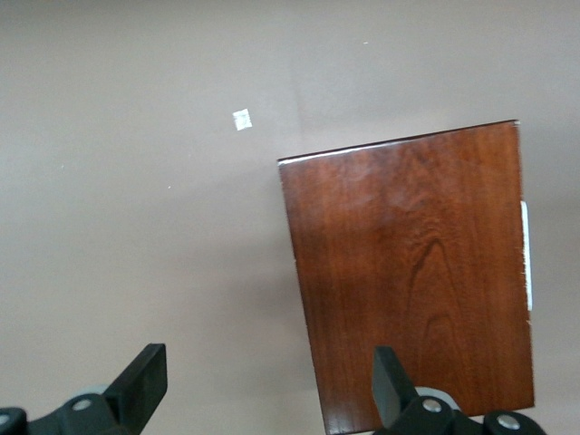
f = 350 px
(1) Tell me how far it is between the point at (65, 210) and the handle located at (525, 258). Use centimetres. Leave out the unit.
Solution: 68.4
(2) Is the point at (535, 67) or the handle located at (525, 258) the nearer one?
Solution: handle located at (525, 258)
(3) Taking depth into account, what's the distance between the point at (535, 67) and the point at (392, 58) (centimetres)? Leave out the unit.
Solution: 22.7
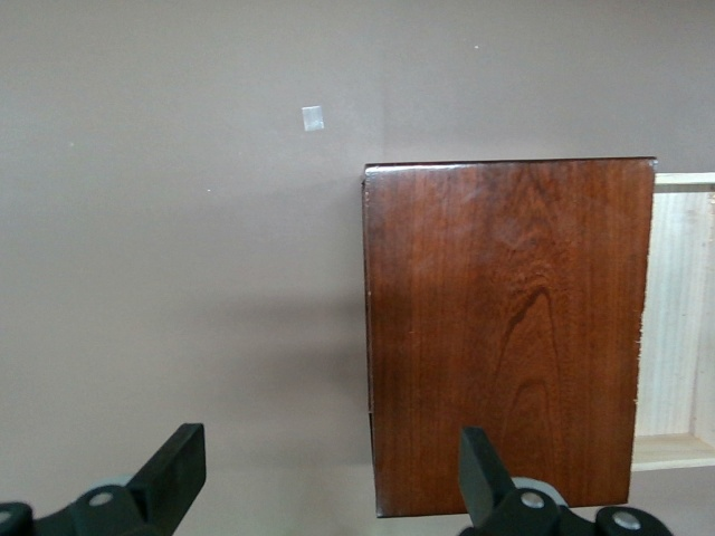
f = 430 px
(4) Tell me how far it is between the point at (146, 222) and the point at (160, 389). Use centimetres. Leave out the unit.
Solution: 23.6
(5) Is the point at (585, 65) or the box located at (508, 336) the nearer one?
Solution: box located at (508, 336)
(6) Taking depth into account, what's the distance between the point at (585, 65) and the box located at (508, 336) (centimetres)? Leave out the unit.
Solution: 40.0
